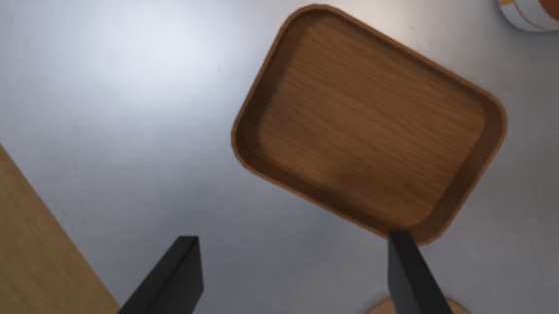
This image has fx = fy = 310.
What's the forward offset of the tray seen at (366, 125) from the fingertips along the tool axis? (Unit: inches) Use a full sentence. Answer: To be level with the tray seen at (366, 125), the gripper must still advance 4.1 in.
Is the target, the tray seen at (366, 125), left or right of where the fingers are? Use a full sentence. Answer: Relative to the gripper, the tray seen at (366, 125) is on the right.
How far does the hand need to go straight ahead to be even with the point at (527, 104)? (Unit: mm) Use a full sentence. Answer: Along the gripper's pointing direction, the point at (527, 104) lies ahead of the fingertips by 106 mm.
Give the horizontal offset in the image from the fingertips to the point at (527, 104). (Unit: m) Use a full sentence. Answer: Lining my fingers up with the point at (527, 104) takes a sideways move of 0.149 m right.
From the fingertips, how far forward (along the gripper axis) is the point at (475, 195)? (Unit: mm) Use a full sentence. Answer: Depth-wise, along the approach, the point at (475, 195) lies in front of the fingers by 107 mm.
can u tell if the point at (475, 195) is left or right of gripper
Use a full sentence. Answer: From the hand's current position, the point at (475, 195) is to the right.
